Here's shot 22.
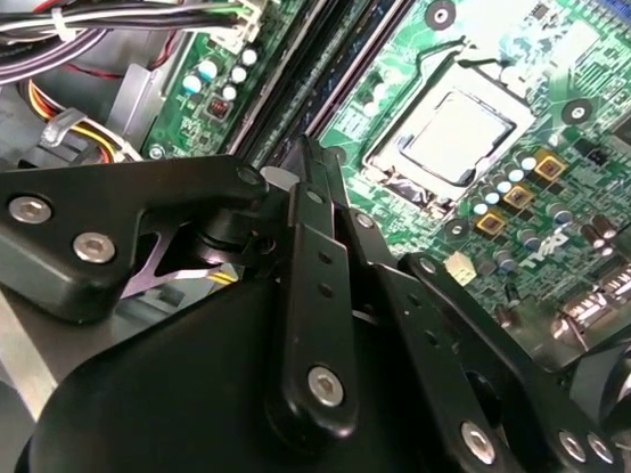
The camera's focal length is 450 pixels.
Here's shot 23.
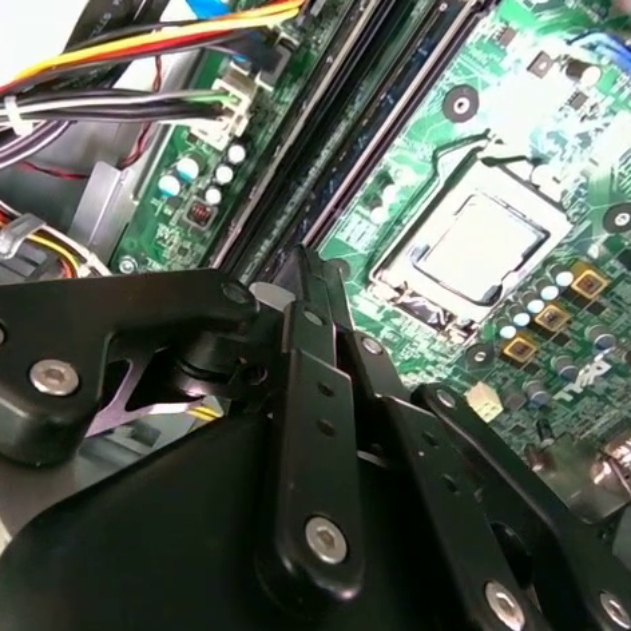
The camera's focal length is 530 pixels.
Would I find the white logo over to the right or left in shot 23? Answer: right
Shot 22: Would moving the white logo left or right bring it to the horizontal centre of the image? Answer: left
